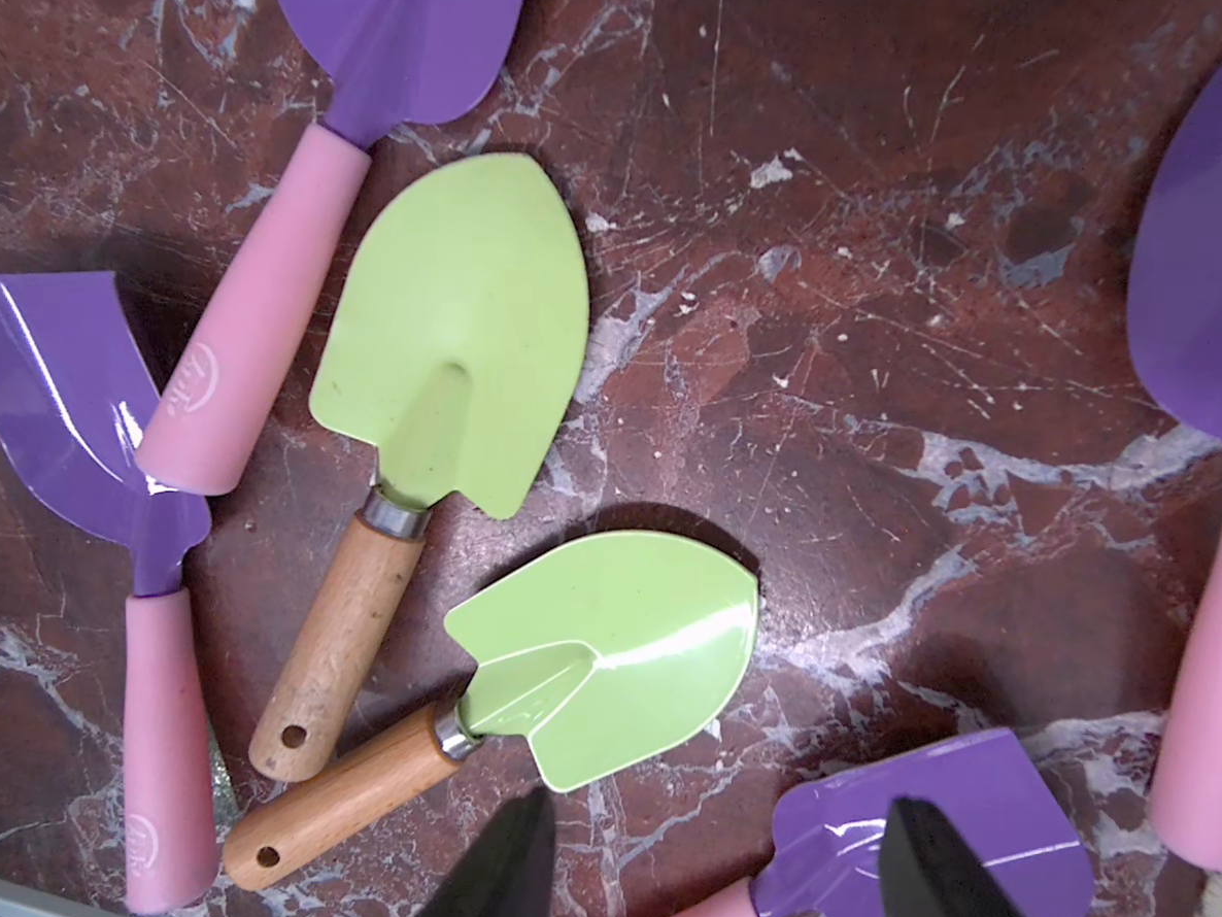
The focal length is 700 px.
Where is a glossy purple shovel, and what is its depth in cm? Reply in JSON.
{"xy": [38, 334], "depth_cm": 20.9}
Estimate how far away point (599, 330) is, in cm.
20.8
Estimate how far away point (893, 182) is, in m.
0.19
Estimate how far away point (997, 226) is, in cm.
18.7
